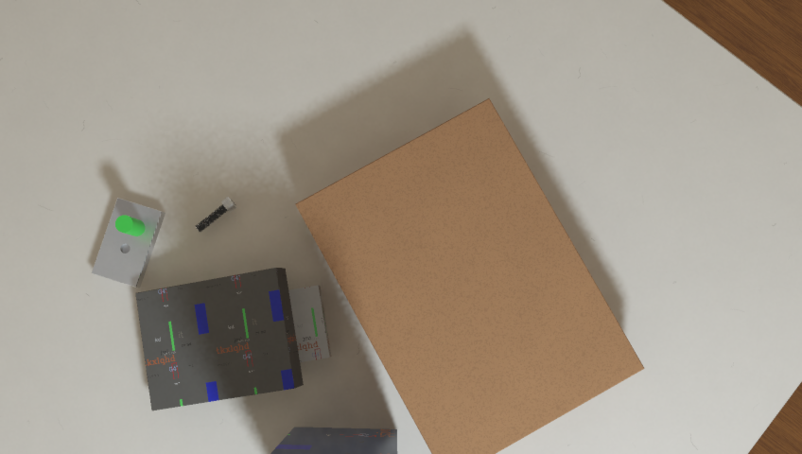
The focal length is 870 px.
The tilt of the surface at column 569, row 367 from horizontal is 0 degrees.
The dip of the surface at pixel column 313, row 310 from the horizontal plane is 0 degrees.
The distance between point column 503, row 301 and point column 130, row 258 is 31.4cm.
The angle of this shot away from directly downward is 6 degrees.
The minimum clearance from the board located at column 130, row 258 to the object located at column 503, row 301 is 11.8cm.
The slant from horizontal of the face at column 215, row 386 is 10 degrees.
